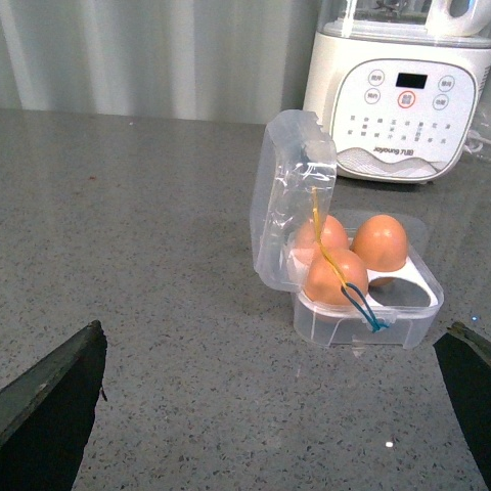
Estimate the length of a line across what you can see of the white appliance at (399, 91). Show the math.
Real size ≈ 19.3 cm
Endpoints: (307, 91), (481, 91)
Size in pixels = 481 - 307 = 174 px
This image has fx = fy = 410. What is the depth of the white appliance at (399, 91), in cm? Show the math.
Distance from the camera = focal length * real size / size in pixels = 410 * 19.3 / 174 = 45.5 cm
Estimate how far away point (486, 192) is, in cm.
53.4
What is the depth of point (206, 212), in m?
0.438
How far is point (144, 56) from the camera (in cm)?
69.5
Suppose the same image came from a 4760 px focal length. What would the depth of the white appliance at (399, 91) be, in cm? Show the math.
Distance from the camera = focal length * real size / size in pixels = 4760 * 19.3 / 174 = 528.0 cm
